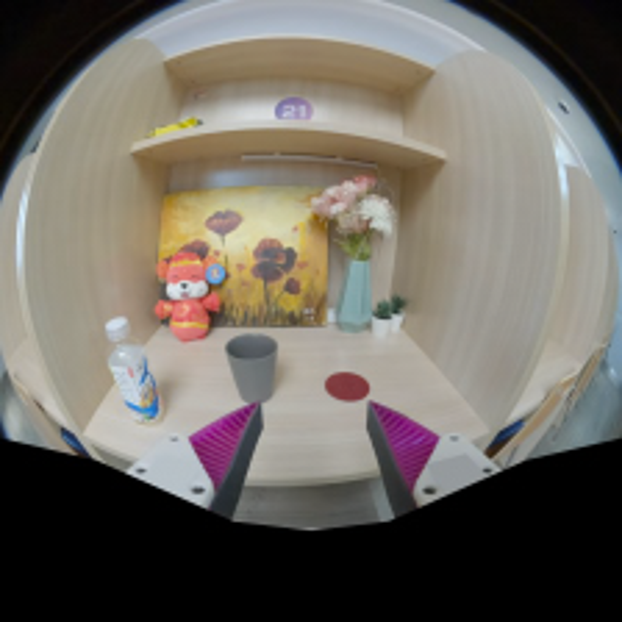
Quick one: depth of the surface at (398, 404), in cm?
32.1 cm

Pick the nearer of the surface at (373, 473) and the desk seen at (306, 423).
The surface at (373, 473)

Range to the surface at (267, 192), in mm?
503 mm

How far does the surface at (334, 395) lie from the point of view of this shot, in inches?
13.3 in

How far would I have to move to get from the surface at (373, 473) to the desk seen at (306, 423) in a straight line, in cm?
10.8 cm

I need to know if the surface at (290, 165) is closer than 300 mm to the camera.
Nope

